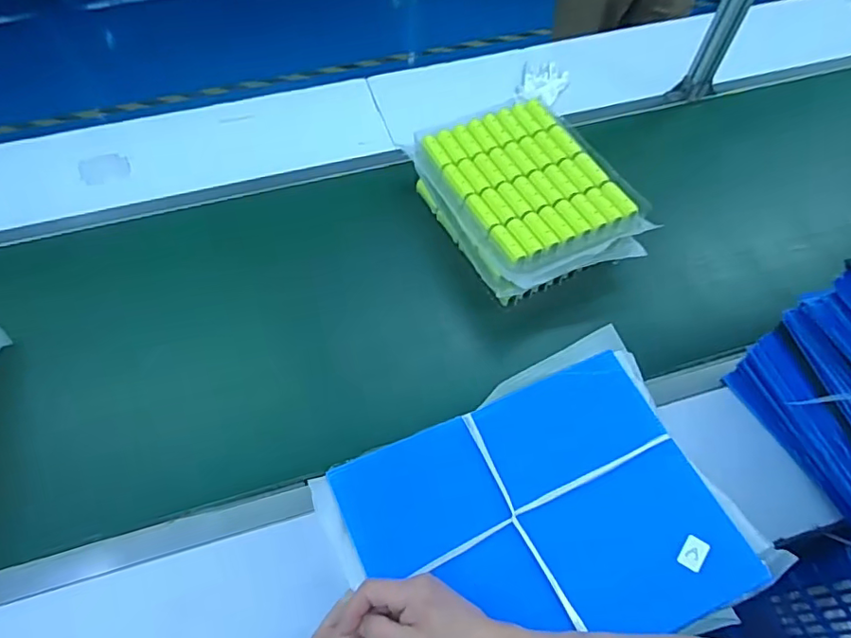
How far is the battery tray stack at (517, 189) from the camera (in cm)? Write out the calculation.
Edge pixels: (410, 152), (655, 228)
Real span ≈ 46.8 cm
Span in the image = √((655 − 410)² + (228 − 152)²) = 257 px
Focal length ≈ 540 px
Depth = focal length × real span / span in the image = 540 × 46.8 / 257 = 98.3 cm
